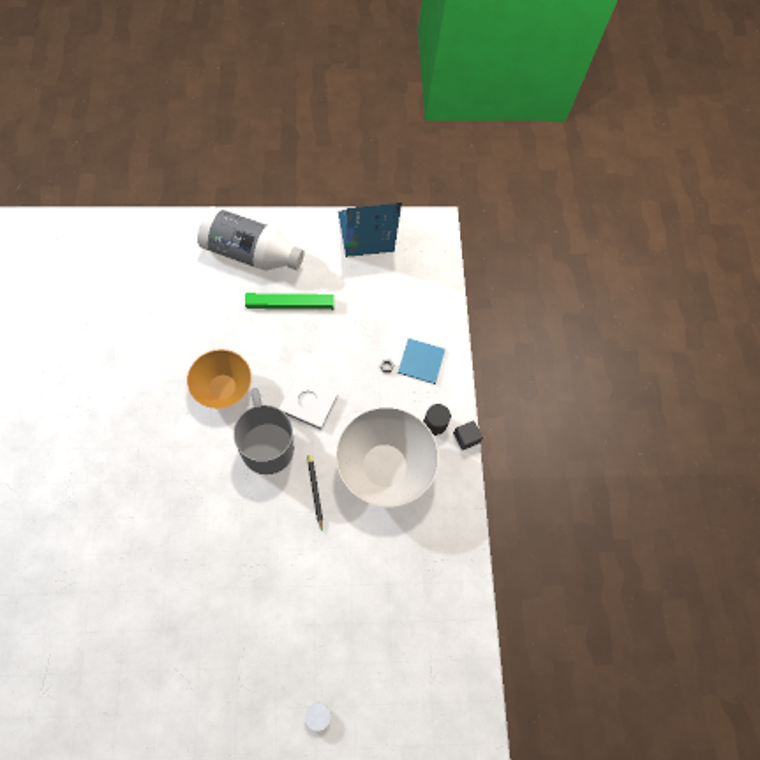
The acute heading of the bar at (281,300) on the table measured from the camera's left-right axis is 1 deg.
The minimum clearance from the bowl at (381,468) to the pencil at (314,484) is 0.044m.
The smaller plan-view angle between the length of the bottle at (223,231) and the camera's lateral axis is 20 deg.
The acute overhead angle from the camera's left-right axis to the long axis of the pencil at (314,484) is 79 deg.
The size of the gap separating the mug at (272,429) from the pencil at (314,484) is 0.018m.
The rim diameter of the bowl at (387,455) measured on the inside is 0.122m.
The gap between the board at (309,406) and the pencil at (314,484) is 0.036m.
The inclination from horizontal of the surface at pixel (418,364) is 0 deg.
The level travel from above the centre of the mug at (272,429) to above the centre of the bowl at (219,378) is 0.103m.
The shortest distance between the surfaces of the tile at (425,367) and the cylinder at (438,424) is 0.040m.
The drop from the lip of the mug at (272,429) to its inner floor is 0.065m.
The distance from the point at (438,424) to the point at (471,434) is 0.045m.
